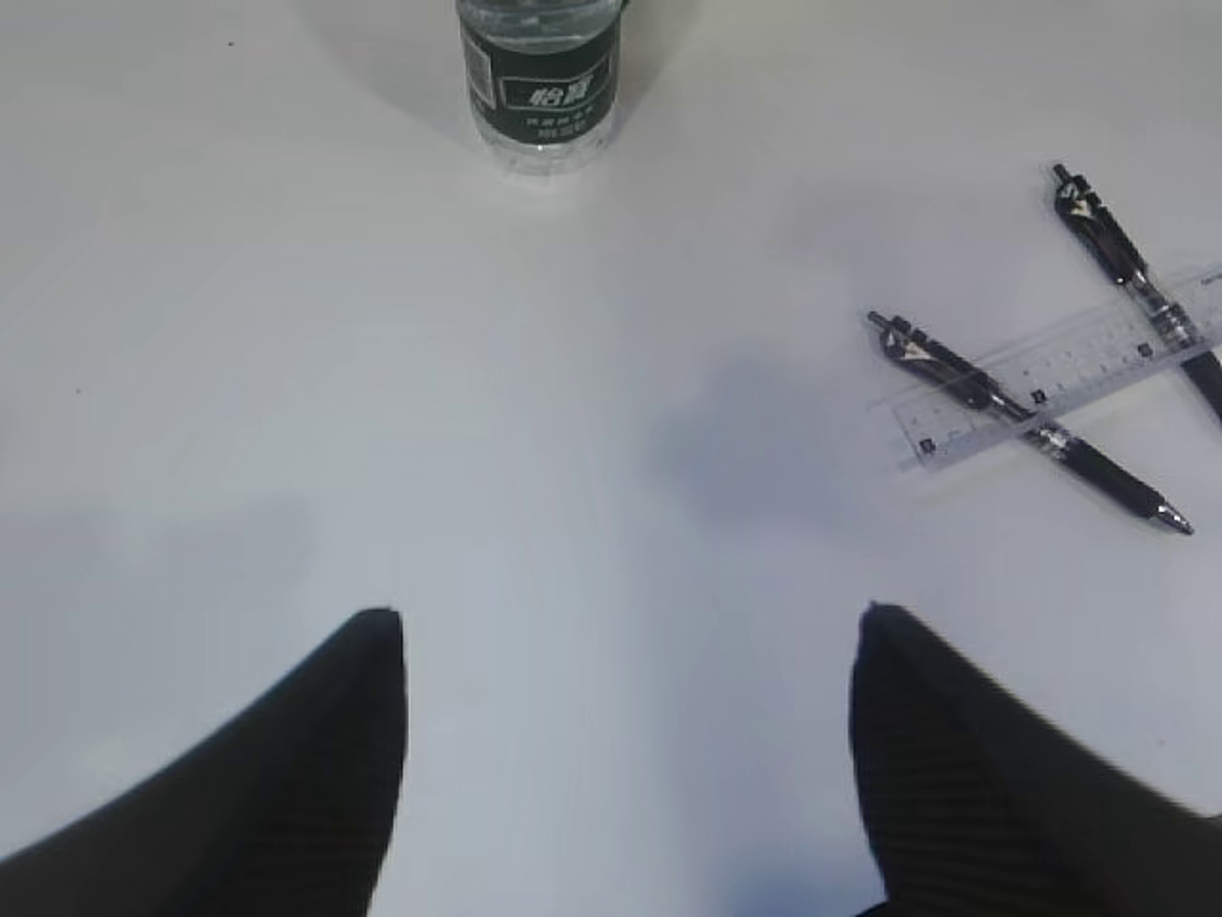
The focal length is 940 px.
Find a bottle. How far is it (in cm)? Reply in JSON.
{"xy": [541, 56], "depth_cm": 32.2}
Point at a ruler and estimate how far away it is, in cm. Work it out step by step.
Pixel: (1100, 352)
Opposite edges: (1050, 327), (1084, 404)
Apparent size = sqrt((1084 - 1050)**2 + (404 - 327)**2) = 84 px
Physical size ~ 3.4 cm
Distance from the camera = focal length * physical size / apparent size = 940 * 3.4 / 84 = 38.0 cm
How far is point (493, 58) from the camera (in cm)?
32.8
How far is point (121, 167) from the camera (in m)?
0.388
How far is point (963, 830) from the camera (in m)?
0.087
